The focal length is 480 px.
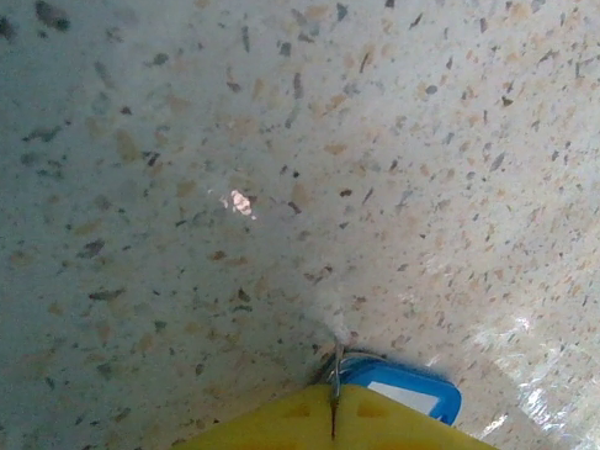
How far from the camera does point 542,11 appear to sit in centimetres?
8.9

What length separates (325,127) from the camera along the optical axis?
0.245ft

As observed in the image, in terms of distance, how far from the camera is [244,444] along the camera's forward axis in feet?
0.23

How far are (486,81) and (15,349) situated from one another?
88 millimetres

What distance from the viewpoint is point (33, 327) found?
0.06 metres

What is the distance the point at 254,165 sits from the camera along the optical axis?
0.234ft

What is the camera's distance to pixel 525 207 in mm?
111

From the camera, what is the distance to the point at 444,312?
11.0 centimetres

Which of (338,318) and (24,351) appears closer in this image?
(24,351)

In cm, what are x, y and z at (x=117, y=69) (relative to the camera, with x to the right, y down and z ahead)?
(-2.1, -1.8, 5.8)

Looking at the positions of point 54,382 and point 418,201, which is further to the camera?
point 418,201

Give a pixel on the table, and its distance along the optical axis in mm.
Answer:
(180,125), 64 mm

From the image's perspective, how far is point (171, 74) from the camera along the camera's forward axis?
0.199 ft

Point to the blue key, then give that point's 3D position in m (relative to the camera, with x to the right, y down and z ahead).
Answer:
[407,387], at (0.025, 0.038, 0.109)

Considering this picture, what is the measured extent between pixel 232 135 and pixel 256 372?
0.04m

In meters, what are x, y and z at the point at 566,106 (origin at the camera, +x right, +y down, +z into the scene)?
(0.060, -0.026, 0.104)

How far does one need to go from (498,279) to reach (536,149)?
33 millimetres

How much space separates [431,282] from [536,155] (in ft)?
0.12

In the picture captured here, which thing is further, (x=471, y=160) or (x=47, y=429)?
(x=471, y=160)
